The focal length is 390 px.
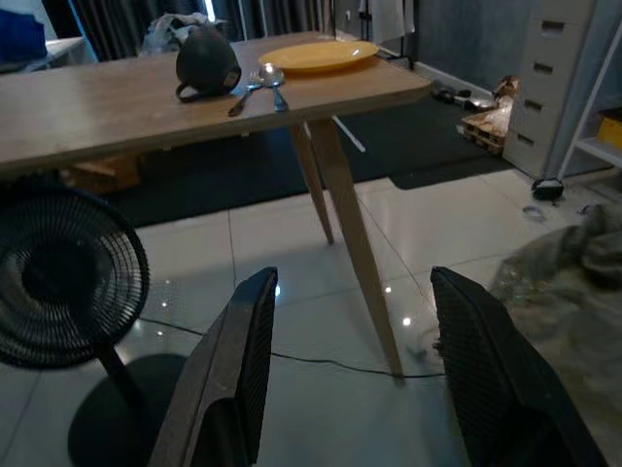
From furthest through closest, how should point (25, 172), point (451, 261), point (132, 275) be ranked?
1. point (451, 261)
2. point (132, 275)
3. point (25, 172)

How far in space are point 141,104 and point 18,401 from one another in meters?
0.89

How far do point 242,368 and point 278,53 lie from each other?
0.75m

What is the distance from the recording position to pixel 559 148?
1.52 meters

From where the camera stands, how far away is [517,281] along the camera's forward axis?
58.6 cm

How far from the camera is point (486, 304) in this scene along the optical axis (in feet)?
0.28

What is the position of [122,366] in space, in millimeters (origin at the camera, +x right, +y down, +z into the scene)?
(-410, 298, 857)

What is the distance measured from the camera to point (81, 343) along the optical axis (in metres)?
0.71

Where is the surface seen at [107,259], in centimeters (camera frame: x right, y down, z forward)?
(-36.4, 5.4, 70.4)

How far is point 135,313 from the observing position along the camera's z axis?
0.73m

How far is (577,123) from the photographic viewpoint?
1470mm

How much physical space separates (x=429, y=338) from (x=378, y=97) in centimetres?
70.5

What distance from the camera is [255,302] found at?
0.09 m

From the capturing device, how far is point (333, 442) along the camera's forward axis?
32.86 inches

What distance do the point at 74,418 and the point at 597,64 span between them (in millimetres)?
1881

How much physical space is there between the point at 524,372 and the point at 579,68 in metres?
1.65

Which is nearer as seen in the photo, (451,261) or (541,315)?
(541,315)

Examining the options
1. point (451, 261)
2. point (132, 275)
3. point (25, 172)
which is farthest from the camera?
point (451, 261)

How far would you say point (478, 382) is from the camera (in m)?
0.08

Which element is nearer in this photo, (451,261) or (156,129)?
(156,129)

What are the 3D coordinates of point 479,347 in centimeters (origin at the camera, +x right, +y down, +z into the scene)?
(3.4, 2.4, 8.0)

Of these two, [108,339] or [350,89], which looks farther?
[108,339]
